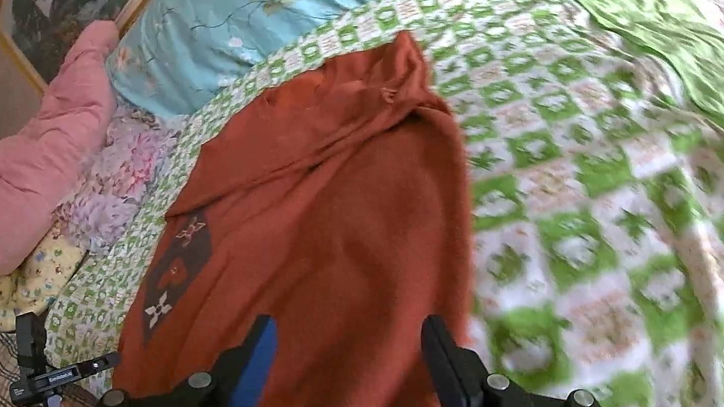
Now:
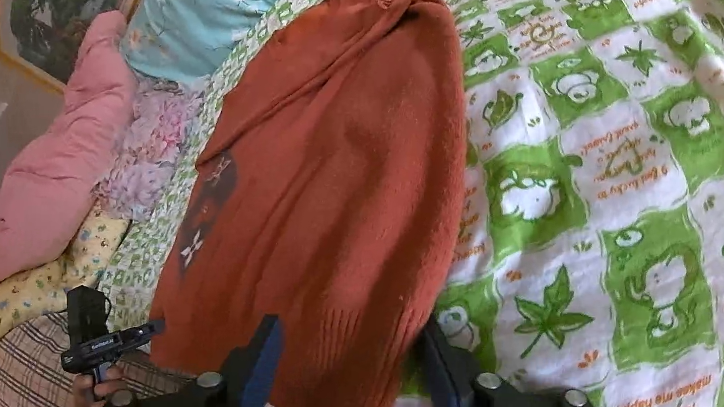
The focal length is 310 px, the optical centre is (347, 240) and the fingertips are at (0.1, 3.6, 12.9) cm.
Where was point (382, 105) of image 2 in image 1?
[385, 223]
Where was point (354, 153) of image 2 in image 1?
[354, 273]
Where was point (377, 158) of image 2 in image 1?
[381, 290]
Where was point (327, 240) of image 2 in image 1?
[325, 358]
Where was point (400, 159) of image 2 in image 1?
[408, 300]
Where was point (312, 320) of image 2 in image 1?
out of view
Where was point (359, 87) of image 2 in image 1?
[359, 190]
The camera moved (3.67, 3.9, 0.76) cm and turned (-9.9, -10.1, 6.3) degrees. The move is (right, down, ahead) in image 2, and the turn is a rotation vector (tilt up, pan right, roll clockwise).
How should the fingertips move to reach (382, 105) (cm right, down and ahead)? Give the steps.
In image 1: (385, 223)
Lens distortion: small
Corrected for the turn = (385, 223) rotated by (9.9, 10.1, -6.3) degrees = (439, 159)
Shift in x = 439 - 382 = 57 px
Pixels from centre = 439 - 347 = 92 px
Depth = (focal length * move right - pixels from centre * move ahead) / shift = (310 * 3.67 - 92 * 0.76) / 57 = (1137.7 - 69.92) / 57 = 1067.78 / 57 = 18.7 cm
Right of the camera ≈ 2.3 cm
Down from the camera ≈ -8.9 cm
From the fingertips = (right, down, depth) - fingertips = (2.3, -8.9, 18.7) - (0.1, 3.6, 12.9) = (2.2, -12.5, 5.8) cm
If I closed now, would that point be between the fingertips? no
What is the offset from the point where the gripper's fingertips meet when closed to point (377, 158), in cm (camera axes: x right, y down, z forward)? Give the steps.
In image 1: (381, 290)
Lens distortion: small
Corrected for the turn = (381, 290) rotated by (9.9, 10.1, -6.3) degrees = (440, 230)
Shift in y = 230 - 158 = 72 px
Pixels from centre = 230 - 240 = -10 px
Depth = (focal length * move down - pixels from centre * move ahead) / shift = (310 * 3.9 - (-10) * 0.76) / 72 = (1209 - (-7.6)) / 72 = 1216.6 / 72 = 16.9 cm
Right of the camera = (x - centre x) * depth / focal length = (377 - 347) * 16.9 / 310 = 1.6 cm
Down from the camera = (y - centre y) * depth / focal length = (158 - 240) * 16.9 / 310 = -4.5 cm
From the fingertips = (right, down, depth) - fingertips = (1.6, -4.5, 16.9) - (0.1, 3.6, 12.9) = (1.5, -8.1, 4.0) cm
If I closed now, would that point be between the fingertips? no
